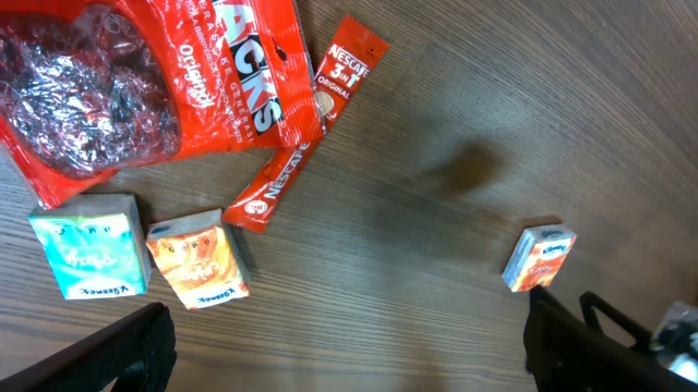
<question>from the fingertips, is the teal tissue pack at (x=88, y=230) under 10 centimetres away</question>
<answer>Nope.</answer>
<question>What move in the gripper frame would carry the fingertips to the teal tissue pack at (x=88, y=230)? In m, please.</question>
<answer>0.157 metres to the left / 0.039 metres down / 0.110 metres forward.</answer>
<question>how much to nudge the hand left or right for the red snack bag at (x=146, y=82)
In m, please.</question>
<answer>0.094 metres to the left.</answer>
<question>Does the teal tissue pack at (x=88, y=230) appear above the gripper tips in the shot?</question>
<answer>Yep.</answer>
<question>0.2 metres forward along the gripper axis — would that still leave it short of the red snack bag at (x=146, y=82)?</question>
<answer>Nope.</answer>
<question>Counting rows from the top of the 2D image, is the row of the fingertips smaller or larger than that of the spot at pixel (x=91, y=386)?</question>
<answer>Smaller.</answer>
